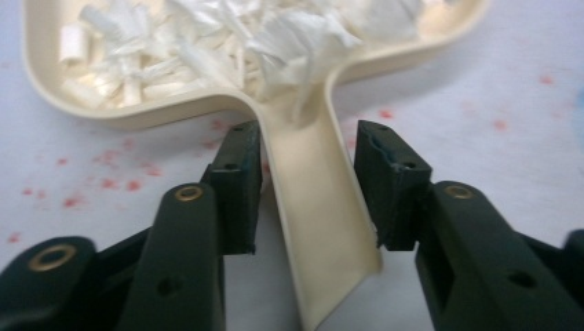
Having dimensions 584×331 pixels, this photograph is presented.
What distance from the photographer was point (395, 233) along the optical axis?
0.246ft

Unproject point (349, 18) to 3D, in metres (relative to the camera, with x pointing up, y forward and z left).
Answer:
(0.047, 0.094, -0.018)

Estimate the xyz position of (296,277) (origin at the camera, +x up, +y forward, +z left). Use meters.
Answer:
(-0.035, 0.094, -0.001)

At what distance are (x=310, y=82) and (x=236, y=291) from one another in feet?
0.249

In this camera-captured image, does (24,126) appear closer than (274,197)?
No

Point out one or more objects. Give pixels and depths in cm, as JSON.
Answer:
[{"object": "dustpan handle", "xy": [313, 207], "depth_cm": 9.7}]

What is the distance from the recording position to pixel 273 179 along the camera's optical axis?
9.4 cm

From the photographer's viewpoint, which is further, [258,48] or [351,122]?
[351,122]

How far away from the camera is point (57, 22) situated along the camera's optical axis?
0.113 metres

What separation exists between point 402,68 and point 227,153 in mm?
85

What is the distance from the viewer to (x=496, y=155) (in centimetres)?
11.6

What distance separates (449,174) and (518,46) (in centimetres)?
6.6

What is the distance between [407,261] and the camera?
0.106 meters

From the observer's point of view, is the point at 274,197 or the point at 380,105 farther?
the point at 380,105

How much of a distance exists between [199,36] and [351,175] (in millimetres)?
68

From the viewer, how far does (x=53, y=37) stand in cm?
10.6

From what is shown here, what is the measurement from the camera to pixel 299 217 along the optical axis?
0.315 feet

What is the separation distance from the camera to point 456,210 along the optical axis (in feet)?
0.205
